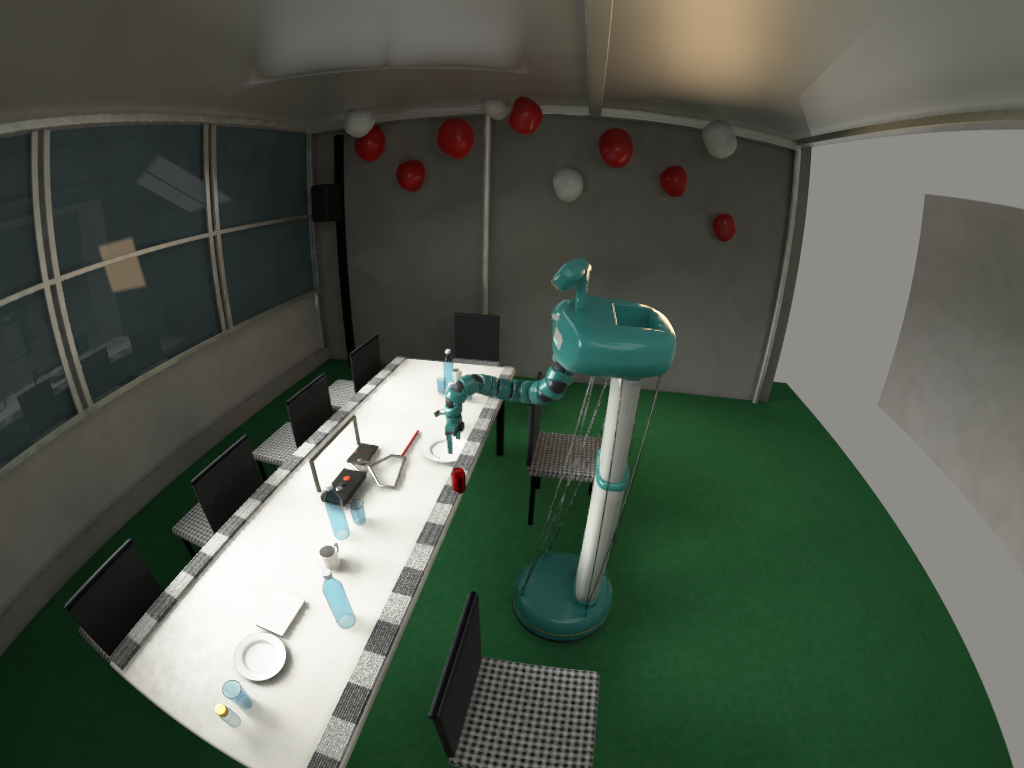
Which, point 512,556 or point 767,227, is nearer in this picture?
point 512,556

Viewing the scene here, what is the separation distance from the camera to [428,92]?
122.71 inches

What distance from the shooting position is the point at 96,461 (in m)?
2.066

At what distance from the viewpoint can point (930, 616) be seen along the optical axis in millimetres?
1582

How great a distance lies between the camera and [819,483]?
3.083m

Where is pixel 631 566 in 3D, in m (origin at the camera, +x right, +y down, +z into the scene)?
(0.752, 1.148, 2.433)

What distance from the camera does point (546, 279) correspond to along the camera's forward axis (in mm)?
4470

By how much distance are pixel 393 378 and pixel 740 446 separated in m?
3.218

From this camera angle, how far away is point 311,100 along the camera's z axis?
2.901 metres

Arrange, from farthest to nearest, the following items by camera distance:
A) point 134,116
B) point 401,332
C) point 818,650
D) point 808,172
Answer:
point 401,332, point 808,172, point 134,116, point 818,650

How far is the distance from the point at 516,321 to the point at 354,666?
4016mm

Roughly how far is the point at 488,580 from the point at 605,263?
331.4 cm

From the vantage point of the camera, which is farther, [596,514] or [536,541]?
[536,541]

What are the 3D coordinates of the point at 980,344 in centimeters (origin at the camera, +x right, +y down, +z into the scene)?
(502.0, -42.3, 252.2)

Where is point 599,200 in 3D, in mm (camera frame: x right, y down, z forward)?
(896, -1880, 4014)

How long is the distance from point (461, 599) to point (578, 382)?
3162 millimetres

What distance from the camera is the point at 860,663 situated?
1.491 meters

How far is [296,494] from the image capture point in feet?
6.058

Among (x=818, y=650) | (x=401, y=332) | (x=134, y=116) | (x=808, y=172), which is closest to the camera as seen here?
(x=818, y=650)

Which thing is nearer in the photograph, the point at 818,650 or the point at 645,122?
the point at 818,650

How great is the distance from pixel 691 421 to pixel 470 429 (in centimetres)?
266.5

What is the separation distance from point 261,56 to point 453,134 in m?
2.089

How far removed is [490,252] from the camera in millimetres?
4449
